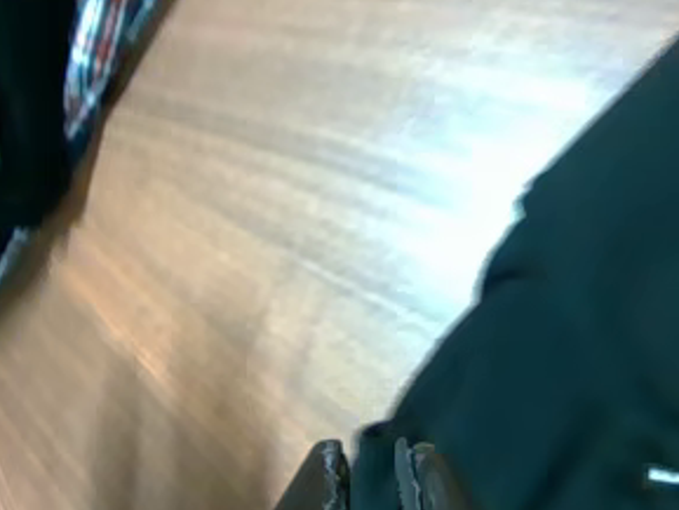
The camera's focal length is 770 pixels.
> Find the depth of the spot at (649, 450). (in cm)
about 21.9 cm
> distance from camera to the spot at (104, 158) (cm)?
about 53.8 cm
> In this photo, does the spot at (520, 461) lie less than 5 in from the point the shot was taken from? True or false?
false
